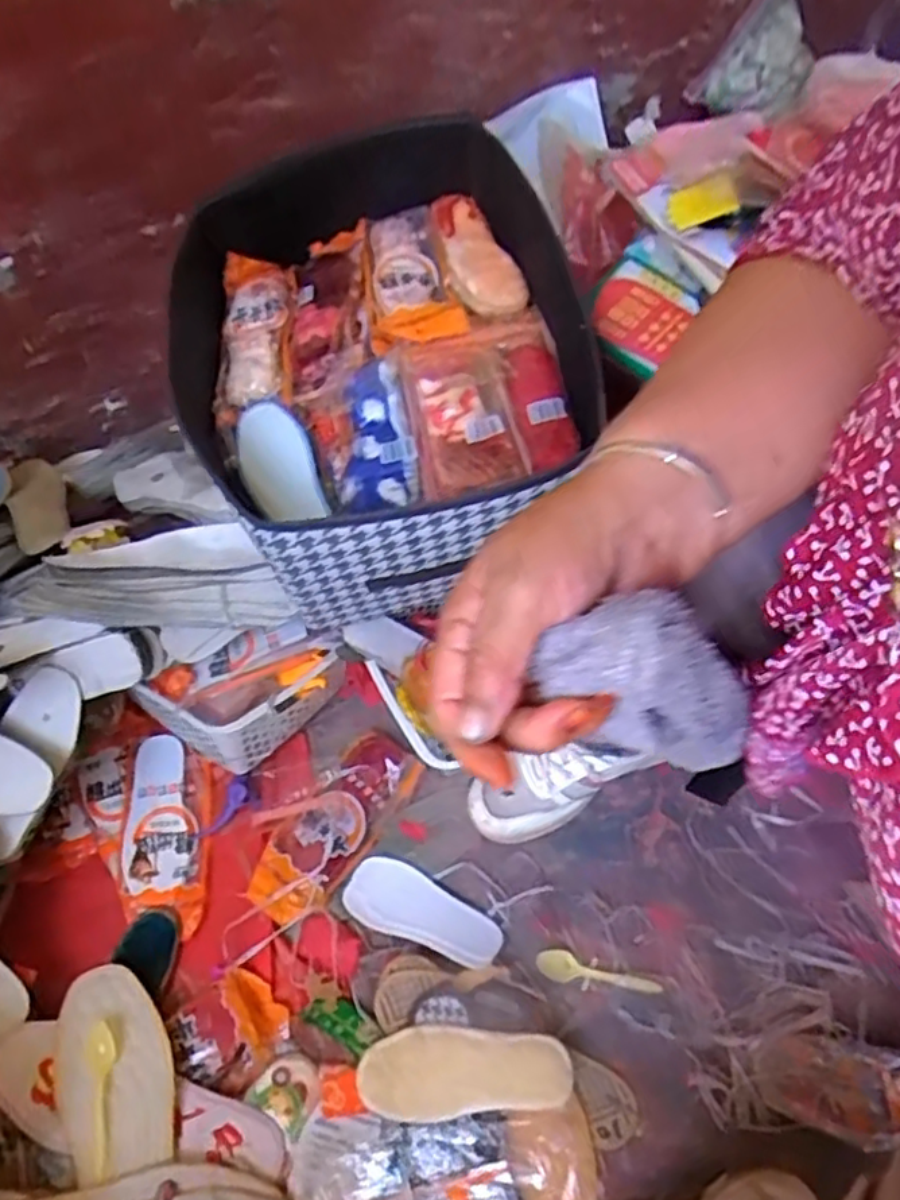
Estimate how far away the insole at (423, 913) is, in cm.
71.2
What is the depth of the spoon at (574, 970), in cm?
68.9
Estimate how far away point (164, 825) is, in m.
0.767
